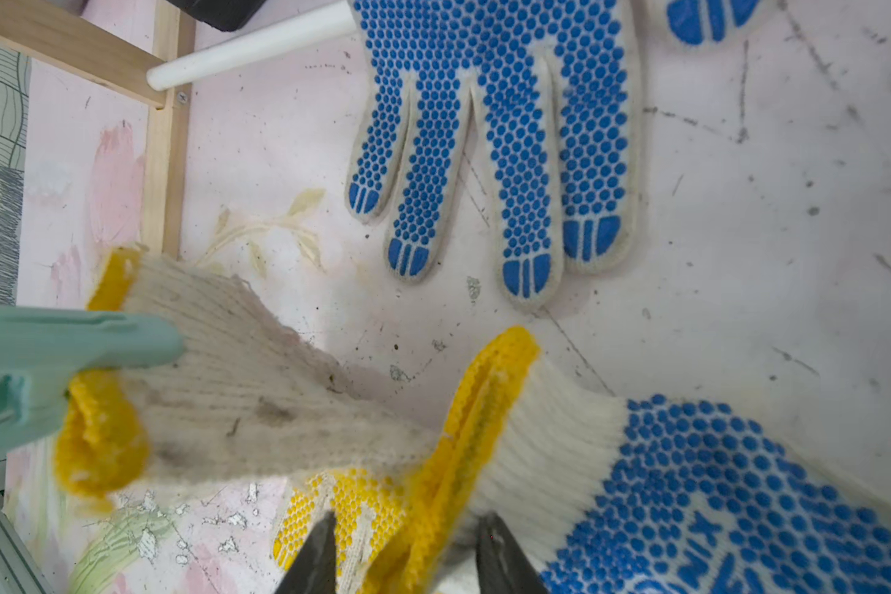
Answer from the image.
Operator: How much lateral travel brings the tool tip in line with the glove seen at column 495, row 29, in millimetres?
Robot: Right 31 millimetres.
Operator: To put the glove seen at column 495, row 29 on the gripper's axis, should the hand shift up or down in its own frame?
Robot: Up.
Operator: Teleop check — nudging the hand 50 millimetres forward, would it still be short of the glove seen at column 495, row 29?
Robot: Yep.
